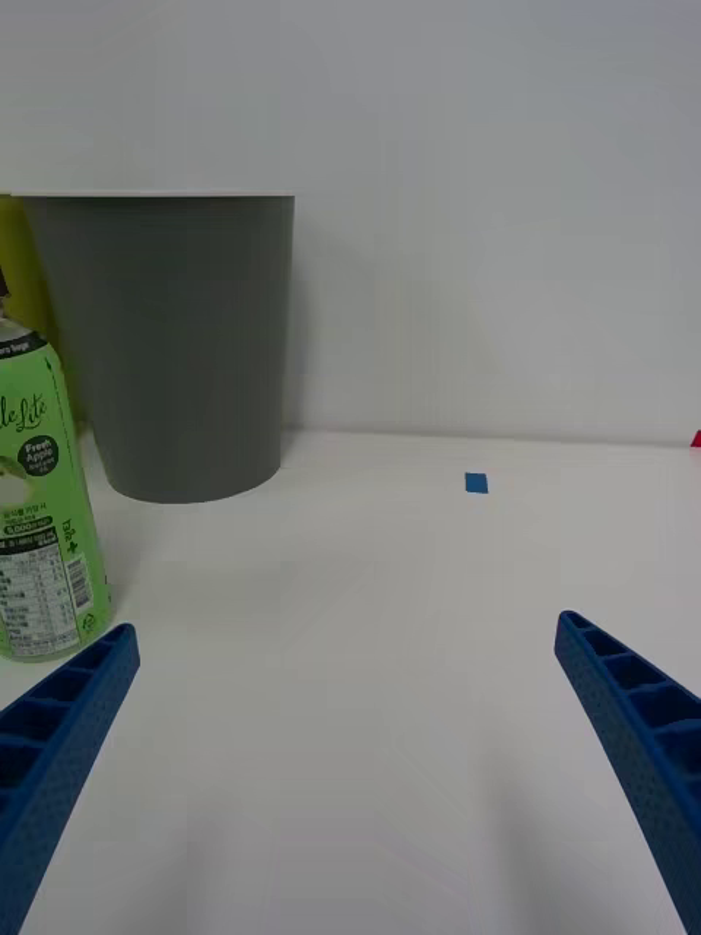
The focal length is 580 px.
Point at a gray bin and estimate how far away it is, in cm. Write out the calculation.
Location: (168, 345)
Endpoints: (64, 349), (285, 349)
Apparent size = 285 − 64 = 221 px
Real size ≈ 16.7 cm
Distance from the camera = focal length × real size / apparent size = 580 × 16.7 / 221 = 43.8 cm
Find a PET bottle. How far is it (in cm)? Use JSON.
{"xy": [41, 512], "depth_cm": 27.1}
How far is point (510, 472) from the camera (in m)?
0.526
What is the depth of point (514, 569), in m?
0.390
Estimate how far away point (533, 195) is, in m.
0.492
